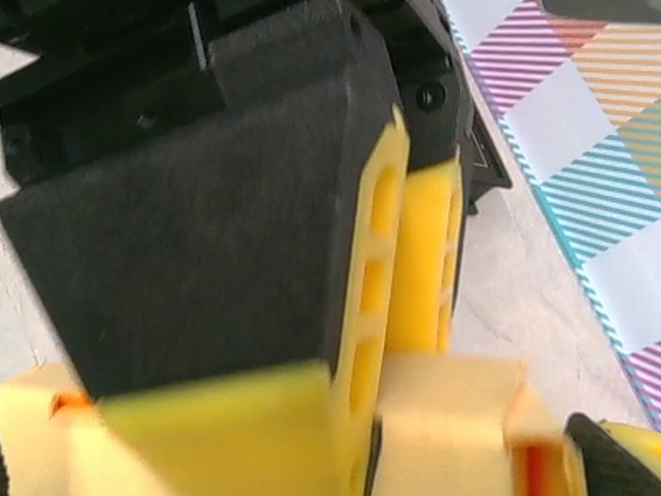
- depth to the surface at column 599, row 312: 60 cm
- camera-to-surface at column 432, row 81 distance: 13 cm
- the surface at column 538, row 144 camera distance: 65 cm
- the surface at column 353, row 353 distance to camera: 9 cm
